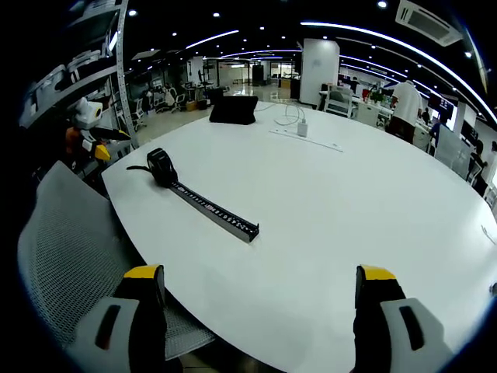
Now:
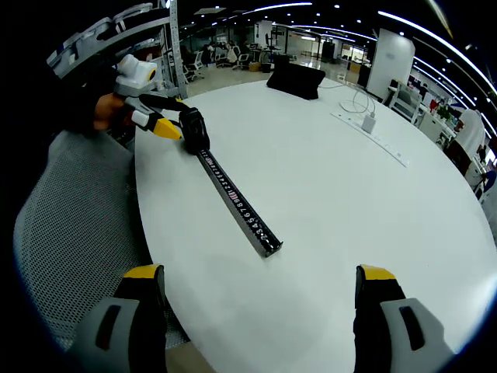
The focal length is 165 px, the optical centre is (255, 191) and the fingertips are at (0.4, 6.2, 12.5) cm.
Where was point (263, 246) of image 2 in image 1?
[246, 233]
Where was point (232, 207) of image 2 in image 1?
[212, 216]
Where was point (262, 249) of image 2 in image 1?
[246, 235]
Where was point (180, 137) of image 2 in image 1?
[150, 177]
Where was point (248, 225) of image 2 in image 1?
[230, 223]
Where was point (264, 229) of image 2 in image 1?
[241, 222]
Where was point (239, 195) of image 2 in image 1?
[214, 205]
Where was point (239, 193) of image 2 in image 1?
[213, 204]
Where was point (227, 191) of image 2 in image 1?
[203, 206]
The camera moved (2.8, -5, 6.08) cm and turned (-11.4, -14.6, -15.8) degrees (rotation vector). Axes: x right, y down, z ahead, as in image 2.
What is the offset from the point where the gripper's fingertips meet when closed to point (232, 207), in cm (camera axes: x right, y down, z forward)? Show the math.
Match in image 1: (212, 216)
Lens distortion: small
With the camera's turn undone = (212, 216) rotated by (11.4, 14.6, 15.8) degrees = (254, 176)
Disparity in y = 176 - 207 = -31 px
Pixels from centre = 176 - 191 = -15 px
Depth = (focal length · move down - pixels from centre · move ahead) / disparity = (165 · (-5) - (-15) · 6.08) / (-31) = (-825 - (-91.2)) / (-31) = -733.8 / (-31) = 23.7 cm
Right of the camera = (x - centre x) · depth / focal length = (232 - 255) · 23.7 / 165 = -3.3 cm
Down from the camera = (y - centre y) · depth / focal length = (207 - 191) · 23.7 / 165 = 2.3 cm
From the fingertips = (right, down, depth) - fingertips = (-3.3, 2.3, 23.7) - (0.4, 6.2, 12.5) = (-3.7, -3.9, 11.2) cm
Between the fingers? no
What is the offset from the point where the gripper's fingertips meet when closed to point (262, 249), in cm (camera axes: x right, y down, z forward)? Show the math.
Match in image 1: (246, 235)
Lens distortion: small
With the camera's turn undone = (246, 235) rotated by (11.4, 14.6, 15.8) degrees = (281, 203)
Disparity in y = 203 - 249 = -46 px
Pixels from centre = 203 - 191 = 12 px
Depth = (focal length · move down - pixels from centre · move ahead) / disparity = (165 · (-5) - 12 · 6.08) / (-46) = (-825 - 72.96) / (-46) = -897.96 / (-46) = 19.5 cm
Right of the camera ≈ 1.0 cm
Down from the camera ≈ 7.2 cm
From the fingertips = (right, down, depth) - fingertips = (1.0, 7.2, 19.5) - (0.4, 6.2, 12.5) = (0.6, 1.0, 7.0) cm
Between the fingers? no
